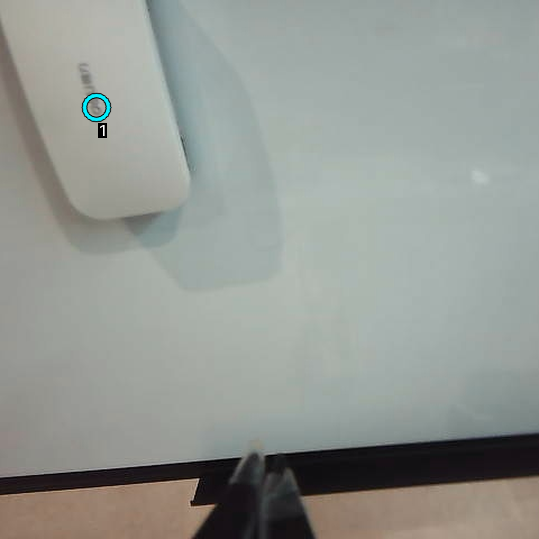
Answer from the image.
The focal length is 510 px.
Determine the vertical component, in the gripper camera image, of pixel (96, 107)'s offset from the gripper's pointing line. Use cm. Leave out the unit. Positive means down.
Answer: -3.3
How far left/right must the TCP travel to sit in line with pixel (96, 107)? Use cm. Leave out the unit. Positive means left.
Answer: +8.8
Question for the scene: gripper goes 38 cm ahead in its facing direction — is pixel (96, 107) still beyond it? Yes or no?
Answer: No.
